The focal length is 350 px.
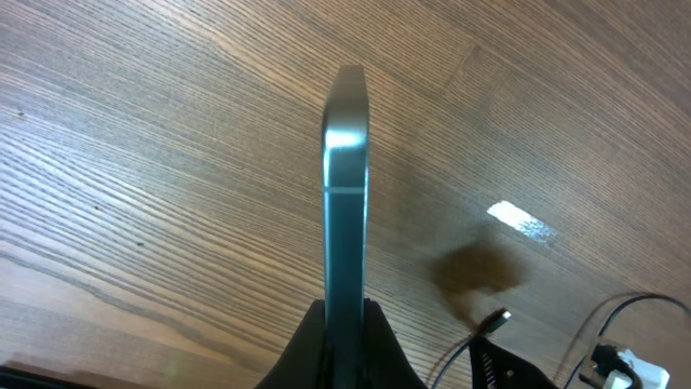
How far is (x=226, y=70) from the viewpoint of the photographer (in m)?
0.25

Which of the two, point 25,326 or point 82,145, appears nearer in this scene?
point 82,145

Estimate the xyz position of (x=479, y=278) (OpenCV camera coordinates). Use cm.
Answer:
(13.3, 8.2, 34.7)

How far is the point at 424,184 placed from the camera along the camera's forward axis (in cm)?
29.9

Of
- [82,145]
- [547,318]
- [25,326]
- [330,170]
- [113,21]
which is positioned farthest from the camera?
[547,318]

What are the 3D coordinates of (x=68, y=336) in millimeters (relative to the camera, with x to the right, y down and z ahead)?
(-260, 132, 324)

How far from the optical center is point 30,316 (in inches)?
12.20

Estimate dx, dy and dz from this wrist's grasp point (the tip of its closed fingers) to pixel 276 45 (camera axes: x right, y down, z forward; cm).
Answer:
(-4.8, -13.9, 14.9)

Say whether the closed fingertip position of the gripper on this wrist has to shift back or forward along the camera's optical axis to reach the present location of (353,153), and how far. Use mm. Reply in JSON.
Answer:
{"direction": "back", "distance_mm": 34}

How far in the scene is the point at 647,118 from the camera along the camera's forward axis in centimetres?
29.9

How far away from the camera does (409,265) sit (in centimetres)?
33.1

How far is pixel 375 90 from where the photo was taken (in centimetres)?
26.4

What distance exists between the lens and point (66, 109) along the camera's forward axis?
0.24 m

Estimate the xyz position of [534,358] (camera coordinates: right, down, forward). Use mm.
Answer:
(220, 190, 404)

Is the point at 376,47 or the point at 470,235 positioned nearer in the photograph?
the point at 376,47

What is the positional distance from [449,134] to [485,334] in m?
0.23

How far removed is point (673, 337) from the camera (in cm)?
41.7

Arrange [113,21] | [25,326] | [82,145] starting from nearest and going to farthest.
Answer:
[113,21], [82,145], [25,326]

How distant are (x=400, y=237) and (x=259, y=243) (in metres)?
0.12

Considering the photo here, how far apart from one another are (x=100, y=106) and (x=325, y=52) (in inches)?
6.48

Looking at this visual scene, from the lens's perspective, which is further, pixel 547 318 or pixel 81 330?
pixel 547 318

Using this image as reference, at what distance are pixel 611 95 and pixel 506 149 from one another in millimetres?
95

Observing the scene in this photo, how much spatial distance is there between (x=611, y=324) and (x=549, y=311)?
0.293ft

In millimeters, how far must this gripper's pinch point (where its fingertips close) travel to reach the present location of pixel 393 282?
251

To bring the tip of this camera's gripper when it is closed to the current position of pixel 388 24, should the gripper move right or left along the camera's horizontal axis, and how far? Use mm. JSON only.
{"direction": "right", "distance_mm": 31}

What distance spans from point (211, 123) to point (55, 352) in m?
0.28

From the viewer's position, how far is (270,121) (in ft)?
0.87
